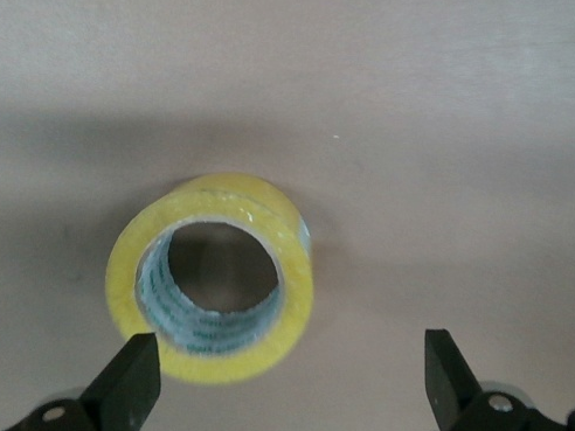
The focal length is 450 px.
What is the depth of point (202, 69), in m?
0.27
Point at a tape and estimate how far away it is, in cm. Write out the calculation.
Location: (206, 347)
Opposite edges: (107, 286), (311, 272)
Span in the image = sqrt((311 - 107)^2 + (286 - 272)^2) = 204 px
Actual span ≈ 10.8 cm
Distance from the camera = focal length * actual span / span in the image = 450 * 10.8 / 204 = 23.8 cm
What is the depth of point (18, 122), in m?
0.27
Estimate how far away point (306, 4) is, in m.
0.26
